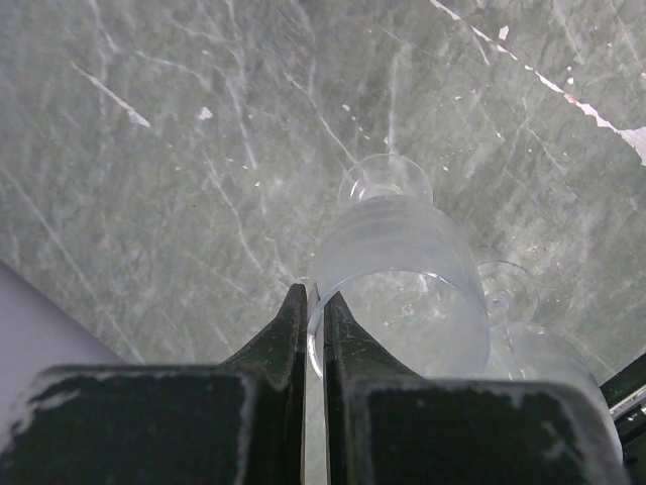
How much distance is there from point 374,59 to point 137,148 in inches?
9.87

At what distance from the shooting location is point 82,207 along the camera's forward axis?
0.442 metres

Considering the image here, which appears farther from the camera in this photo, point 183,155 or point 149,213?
point 149,213

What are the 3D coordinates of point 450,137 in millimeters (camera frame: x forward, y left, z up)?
(319, -104, 87)

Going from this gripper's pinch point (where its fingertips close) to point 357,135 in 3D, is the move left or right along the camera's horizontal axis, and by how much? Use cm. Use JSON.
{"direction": "right", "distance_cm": 2.9}

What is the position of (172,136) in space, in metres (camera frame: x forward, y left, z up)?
(0.387, 0.147, 0.106)

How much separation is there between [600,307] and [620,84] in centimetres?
17.3

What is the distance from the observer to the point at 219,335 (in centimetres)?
44.0

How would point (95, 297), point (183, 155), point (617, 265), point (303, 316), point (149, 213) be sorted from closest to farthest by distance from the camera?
point (303, 316) < point (617, 265) < point (183, 155) < point (149, 213) < point (95, 297)

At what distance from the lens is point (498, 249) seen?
1.091 feet

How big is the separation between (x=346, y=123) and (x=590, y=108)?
0.184m

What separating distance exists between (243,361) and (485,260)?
0.299 metres

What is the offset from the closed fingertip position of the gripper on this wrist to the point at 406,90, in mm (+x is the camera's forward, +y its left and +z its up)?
(168, -67, 143)

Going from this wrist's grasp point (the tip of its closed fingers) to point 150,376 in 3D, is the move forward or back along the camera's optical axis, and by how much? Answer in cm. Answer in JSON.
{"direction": "back", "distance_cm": 11.4}

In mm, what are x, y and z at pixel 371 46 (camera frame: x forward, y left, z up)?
(315, -40, 159)

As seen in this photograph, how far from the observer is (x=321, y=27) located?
32.2 cm

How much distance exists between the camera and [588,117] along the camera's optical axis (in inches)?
11.36

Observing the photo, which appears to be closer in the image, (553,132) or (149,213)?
(553,132)

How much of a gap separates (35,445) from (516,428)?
1.53 inches

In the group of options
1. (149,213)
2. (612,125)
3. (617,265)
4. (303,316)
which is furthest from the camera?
(149,213)

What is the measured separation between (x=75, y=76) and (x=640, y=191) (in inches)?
20.39

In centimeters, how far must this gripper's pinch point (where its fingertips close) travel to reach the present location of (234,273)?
27.8

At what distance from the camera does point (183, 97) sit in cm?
37.2

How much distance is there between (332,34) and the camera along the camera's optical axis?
1.052ft

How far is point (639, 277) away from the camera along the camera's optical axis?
30.9 cm

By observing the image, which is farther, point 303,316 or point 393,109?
point 393,109

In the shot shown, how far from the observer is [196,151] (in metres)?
0.384
